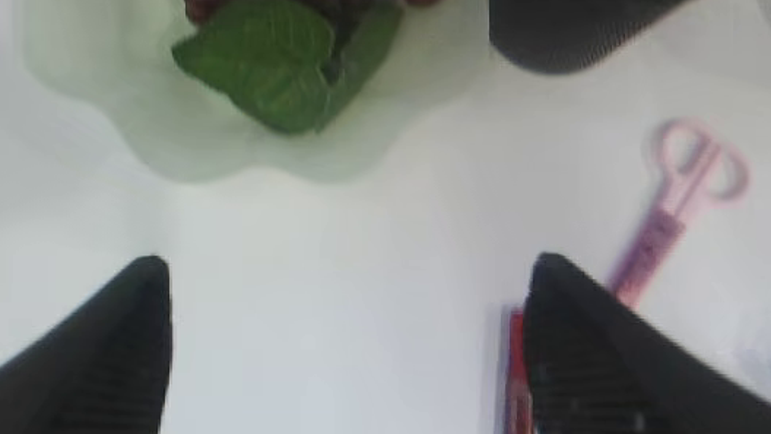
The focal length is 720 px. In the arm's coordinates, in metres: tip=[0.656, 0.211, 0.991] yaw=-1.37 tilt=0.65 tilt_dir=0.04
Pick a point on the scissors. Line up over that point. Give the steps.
Scissors: at (707, 176)
Going straight down, the gripper lands at: (281, 309)
Offset right in the picture ≈ 0.218 m
Offset up in the picture ≈ 0.070 m
Picture right, in the arm's axes = (cos(yaw), sin(yaw)) = (cos(-1.37), sin(-1.37)) = (0.199, -0.980)
Picture up, in the arm's axes = (-sin(yaw), cos(yaw)) = (0.980, 0.199)
Move = offset right × picture right + offset up × picture up = 0.218 × (0.199, -0.980) + 0.070 × (0.980, 0.199) = (0.112, -0.200) m
Target = tip + move = (0.656, 0.211) + (0.112, -0.200) = (0.768, 0.011) m
Length of the move = √(0.112² + (-0.200)²) = 0.229 m
Lined up before the move (within 0.02 m)? 0.229 ≥ 0.02, so no
